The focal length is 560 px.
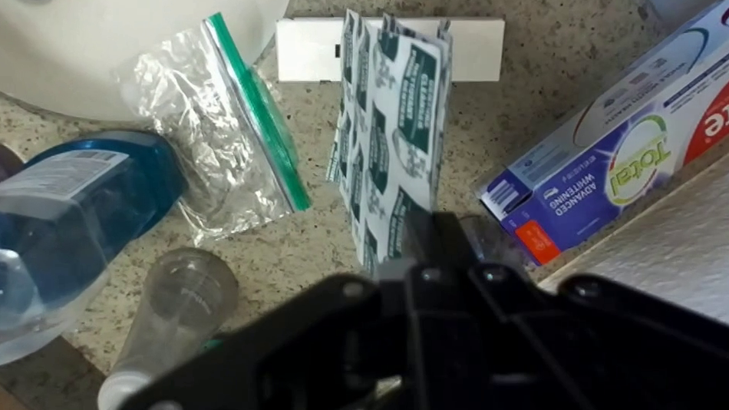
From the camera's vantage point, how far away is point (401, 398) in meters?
0.093

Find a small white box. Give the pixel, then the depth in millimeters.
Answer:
[476, 48], 387 millimeters

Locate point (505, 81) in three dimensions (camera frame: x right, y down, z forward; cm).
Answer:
(10.7, -9.5, 43.6)

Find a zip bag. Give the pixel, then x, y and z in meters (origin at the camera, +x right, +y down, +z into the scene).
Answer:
(214, 132), at (-0.119, -0.058, 0.437)

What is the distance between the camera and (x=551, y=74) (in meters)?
0.437

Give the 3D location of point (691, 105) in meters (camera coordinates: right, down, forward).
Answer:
(0.199, -0.061, 0.357)

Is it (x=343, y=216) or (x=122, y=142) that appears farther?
(x=343, y=216)

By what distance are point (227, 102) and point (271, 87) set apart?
36 mm

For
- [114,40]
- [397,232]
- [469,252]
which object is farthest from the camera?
[114,40]

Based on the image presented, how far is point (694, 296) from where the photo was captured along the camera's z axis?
317 millimetres

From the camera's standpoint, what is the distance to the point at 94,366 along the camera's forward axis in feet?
1.644

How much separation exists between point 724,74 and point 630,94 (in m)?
0.050

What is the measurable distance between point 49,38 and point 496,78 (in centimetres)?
34.3

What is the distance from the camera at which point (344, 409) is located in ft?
0.395

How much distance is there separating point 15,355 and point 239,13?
275mm

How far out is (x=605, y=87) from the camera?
1.338 ft

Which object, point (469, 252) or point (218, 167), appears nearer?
point (469, 252)

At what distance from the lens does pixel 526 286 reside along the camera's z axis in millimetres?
128

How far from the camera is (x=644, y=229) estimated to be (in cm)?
38.3

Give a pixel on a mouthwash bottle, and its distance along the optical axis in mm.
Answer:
(60, 193), 297 mm

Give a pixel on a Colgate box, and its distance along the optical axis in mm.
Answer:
(644, 126), 359 mm
